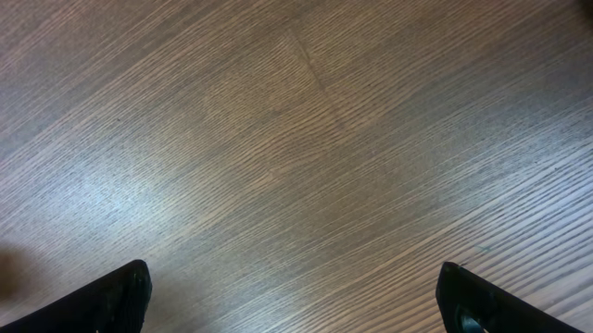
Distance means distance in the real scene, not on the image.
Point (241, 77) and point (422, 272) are 244 mm apart.
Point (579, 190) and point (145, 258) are 403 mm apart.
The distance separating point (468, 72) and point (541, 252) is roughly 184 mm.
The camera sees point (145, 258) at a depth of 284 mm.
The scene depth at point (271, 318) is 293 mm.
